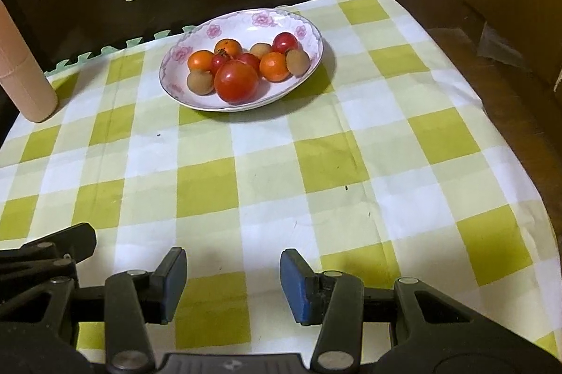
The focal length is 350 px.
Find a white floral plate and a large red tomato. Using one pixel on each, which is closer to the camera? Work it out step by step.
White floral plate: pixel (251, 26), depth: about 41.3 cm
Large red tomato: pixel (235, 83), depth: about 32.9 cm
Comparison: 32.9 < 41.3
Answer: large red tomato
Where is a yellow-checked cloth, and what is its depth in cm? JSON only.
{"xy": [381, 170], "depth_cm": 27.5}
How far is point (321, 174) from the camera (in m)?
0.29
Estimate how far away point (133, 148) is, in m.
0.36
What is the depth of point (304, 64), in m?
0.33
